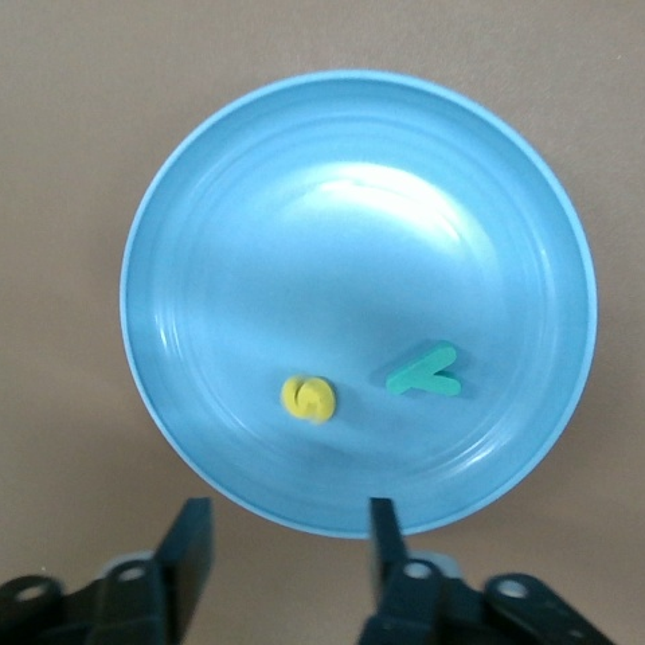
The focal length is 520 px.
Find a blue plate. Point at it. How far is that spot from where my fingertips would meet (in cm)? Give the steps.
Where the fingertips would meet: pixel (288, 525), depth ~ 16.4 cm
Blue plate: pixel (351, 222), depth ~ 22.5 cm
Forward = object depth - fingertip depth = 22.5 - 16.4 = 6.1 cm
Right of the fingertips ~ 2.3 cm
Down from the fingertips ~ -10.8 cm
Total distance = sqrt(forward**2 + right**2 + down**2) = sqrt(6.1**2 + 2.3**2 + (-10.8)**2) = 12.6 cm
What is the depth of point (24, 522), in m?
0.300
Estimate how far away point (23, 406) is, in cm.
28.1
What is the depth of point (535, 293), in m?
0.214
